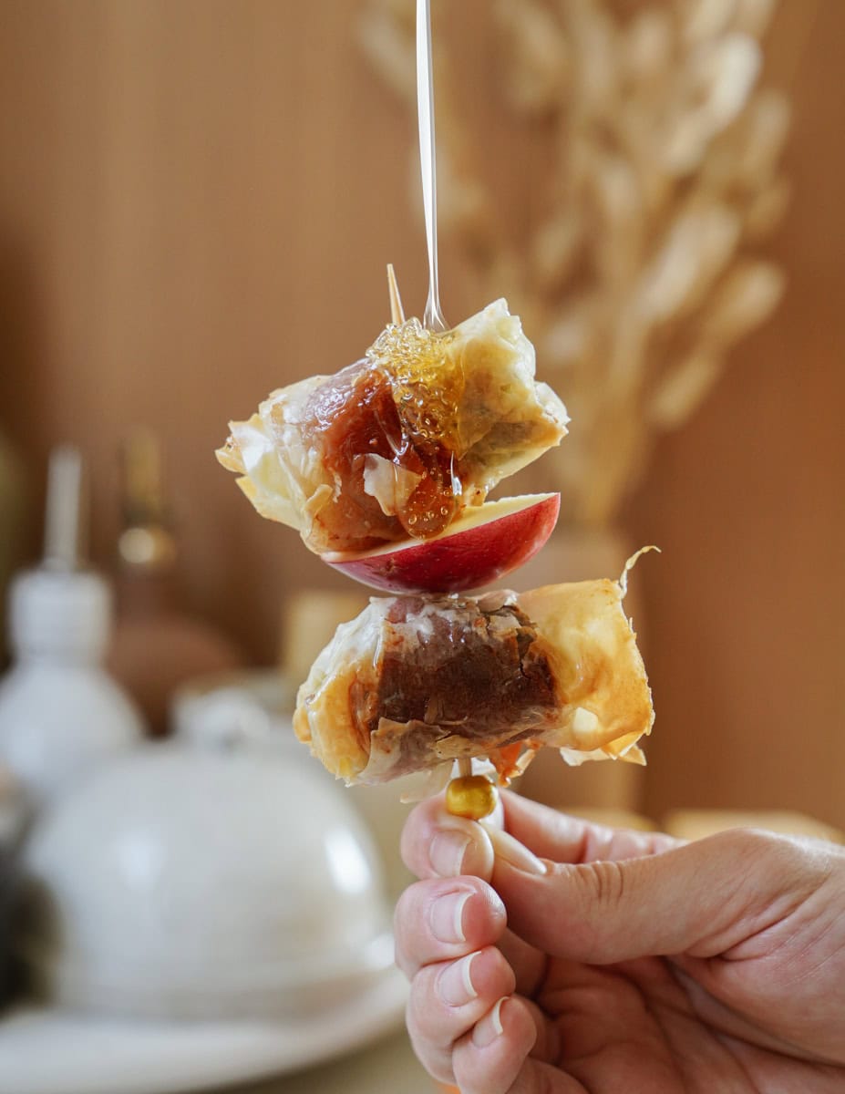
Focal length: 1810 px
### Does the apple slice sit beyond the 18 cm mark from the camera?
Yes.

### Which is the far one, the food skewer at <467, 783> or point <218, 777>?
point <218, 777>

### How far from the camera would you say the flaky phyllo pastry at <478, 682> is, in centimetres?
38.7

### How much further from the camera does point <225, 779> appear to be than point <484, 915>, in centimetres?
18.1

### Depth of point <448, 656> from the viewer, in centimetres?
38.7

